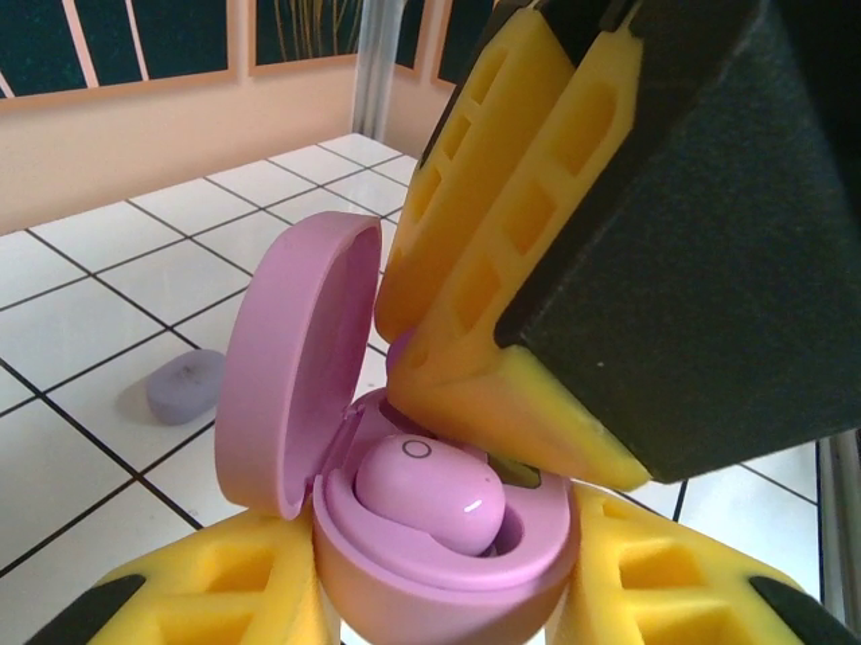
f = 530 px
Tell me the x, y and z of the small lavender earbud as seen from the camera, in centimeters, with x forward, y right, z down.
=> (7.0, -0.1, 2.1)
